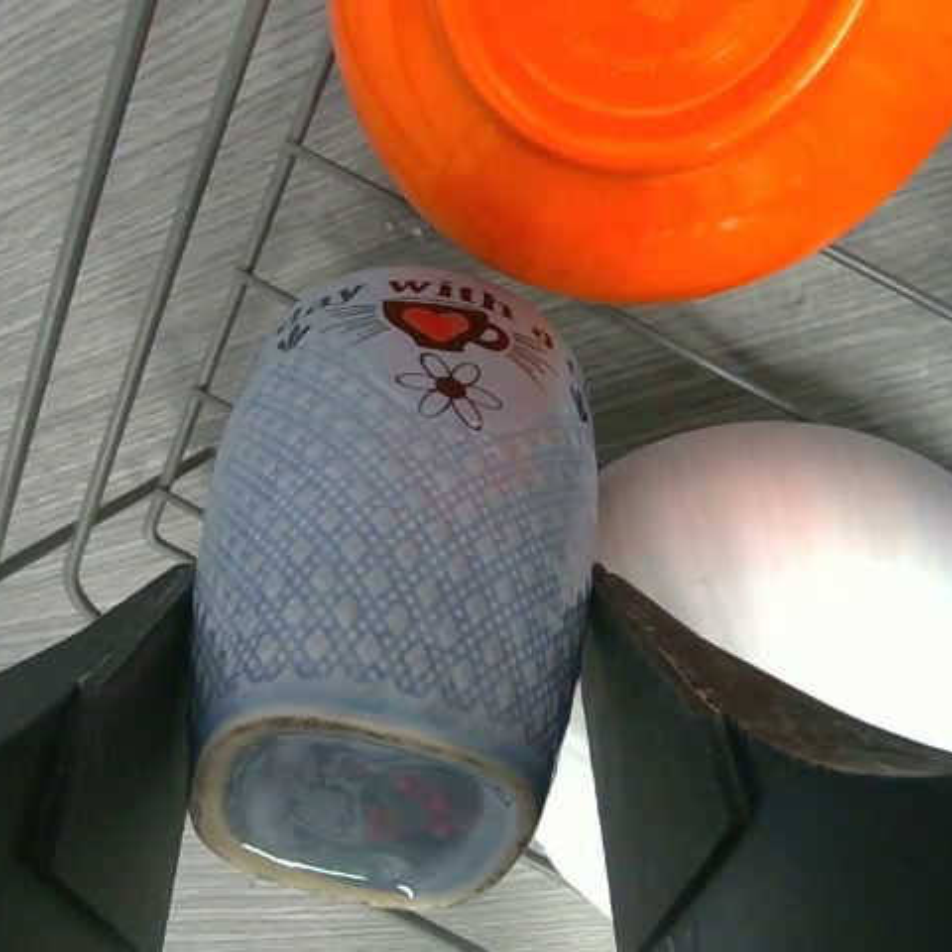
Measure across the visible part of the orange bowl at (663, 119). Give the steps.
Physical size ≈ 8.0 cm
Edge pixels: (375, 152), (931, 152)
Size in pixels = 931 - 375 = 556 px
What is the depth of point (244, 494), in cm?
12.2
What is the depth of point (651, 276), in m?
0.131
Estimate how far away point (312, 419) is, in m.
0.123
